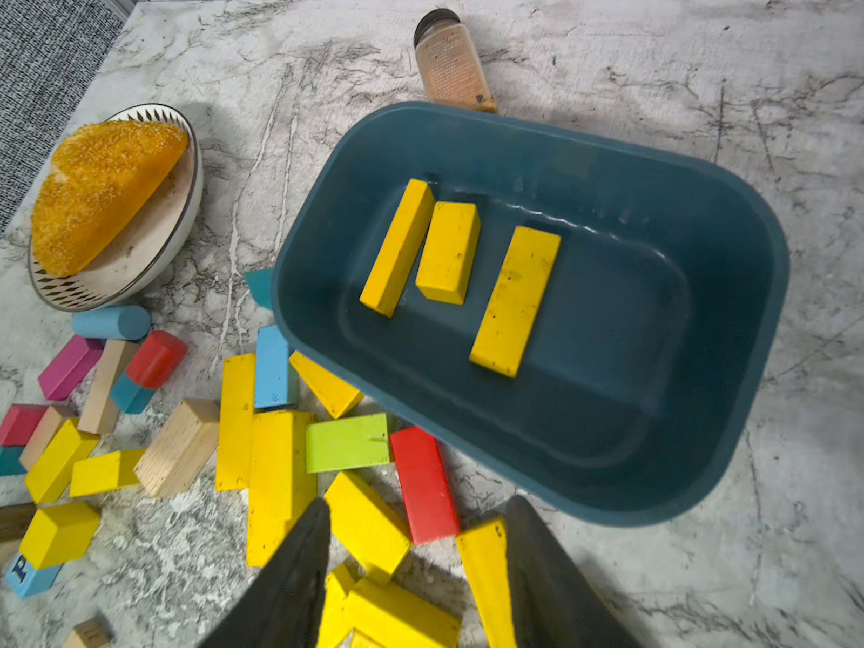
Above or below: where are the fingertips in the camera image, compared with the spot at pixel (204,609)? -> Above
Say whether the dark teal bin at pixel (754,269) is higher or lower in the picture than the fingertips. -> Higher
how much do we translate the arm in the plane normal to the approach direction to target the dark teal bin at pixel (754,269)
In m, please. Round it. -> 0.15 m right, 0.03 m up
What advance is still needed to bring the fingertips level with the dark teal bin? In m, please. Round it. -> About 0.09 m
